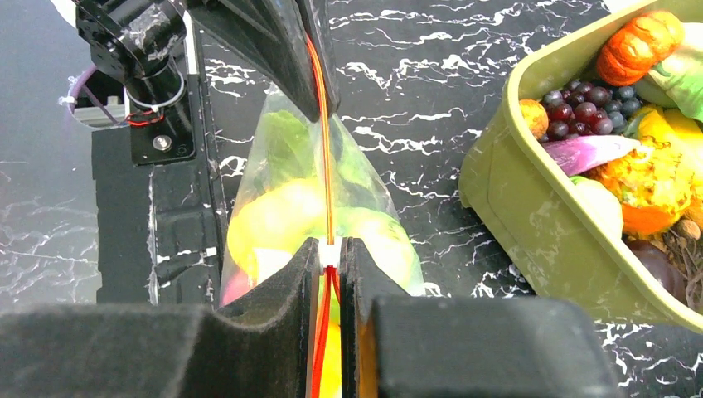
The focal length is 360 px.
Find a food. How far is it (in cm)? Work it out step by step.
Pixel: (647, 39)
Endpoints: (623, 26), (653, 64)
Size in the image = sqrt((653 - 623)^2 + (64 - 26)^2) = 48 px
True size: about 5.2 cm
Depth = focal length * true size / size in the image = 360 * 5.2 / 48 = 39.0 cm
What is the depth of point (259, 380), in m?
0.052
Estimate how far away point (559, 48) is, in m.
0.338
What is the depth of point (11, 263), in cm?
35.5
